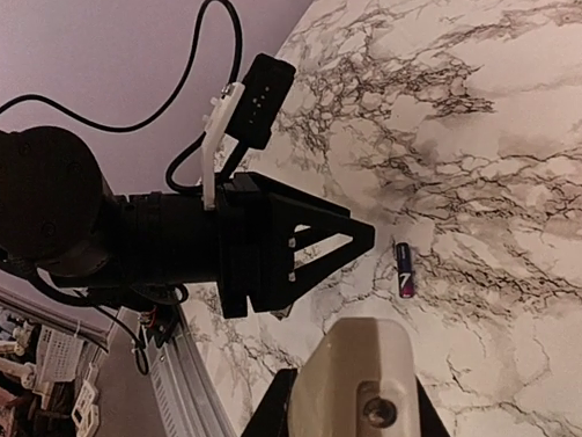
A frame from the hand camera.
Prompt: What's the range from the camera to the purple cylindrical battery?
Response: 27.9 cm, roughly.

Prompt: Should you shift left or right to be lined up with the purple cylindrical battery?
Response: Confirmed: right.

